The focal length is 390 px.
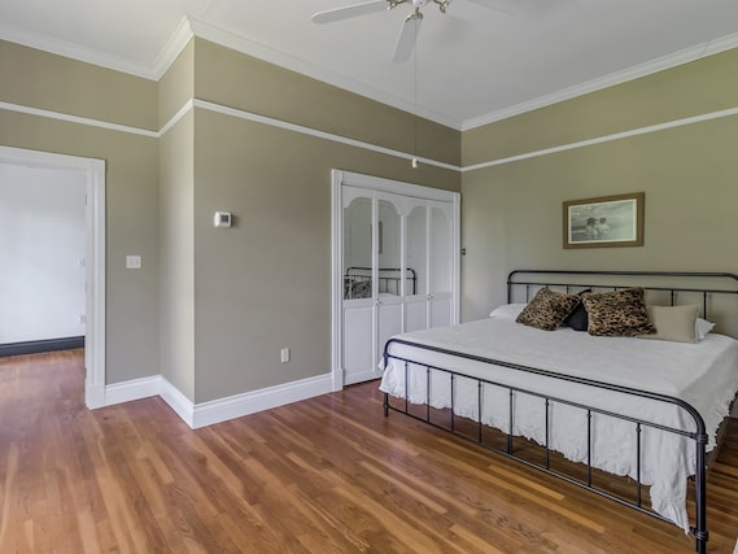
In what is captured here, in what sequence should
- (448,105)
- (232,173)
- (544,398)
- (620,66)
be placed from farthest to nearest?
(448,105), (620,66), (232,173), (544,398)

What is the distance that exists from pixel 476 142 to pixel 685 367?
3.56 m

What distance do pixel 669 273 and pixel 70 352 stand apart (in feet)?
23.7

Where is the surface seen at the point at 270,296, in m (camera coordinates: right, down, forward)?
(-0.87, 0.17, 3.41)

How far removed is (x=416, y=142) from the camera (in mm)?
4645

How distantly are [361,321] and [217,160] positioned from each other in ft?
6.83

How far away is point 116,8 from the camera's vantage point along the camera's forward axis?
2704 mm

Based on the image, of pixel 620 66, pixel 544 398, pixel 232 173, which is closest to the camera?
pixel 544 398

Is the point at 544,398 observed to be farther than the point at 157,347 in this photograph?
No

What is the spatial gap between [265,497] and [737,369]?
336 centimetres

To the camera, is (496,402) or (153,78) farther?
(153,78)

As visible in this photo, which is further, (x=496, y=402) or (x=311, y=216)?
(x=311, y=216)

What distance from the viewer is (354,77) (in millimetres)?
3872

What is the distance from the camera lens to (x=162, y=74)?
3511 mm

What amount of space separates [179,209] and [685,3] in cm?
406

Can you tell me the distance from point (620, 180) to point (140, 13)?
4373 mm

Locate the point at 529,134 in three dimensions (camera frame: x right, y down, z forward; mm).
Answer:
(1828, -1631, 4567)

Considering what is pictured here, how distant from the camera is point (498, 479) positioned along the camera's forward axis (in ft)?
7.64

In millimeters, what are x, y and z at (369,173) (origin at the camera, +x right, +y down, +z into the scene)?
(-8, -1093, 4136)

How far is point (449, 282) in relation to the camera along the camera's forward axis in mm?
5147

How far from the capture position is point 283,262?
3480mm

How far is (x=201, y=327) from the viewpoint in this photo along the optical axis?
303 cm

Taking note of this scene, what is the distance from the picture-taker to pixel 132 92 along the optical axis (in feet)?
11.4
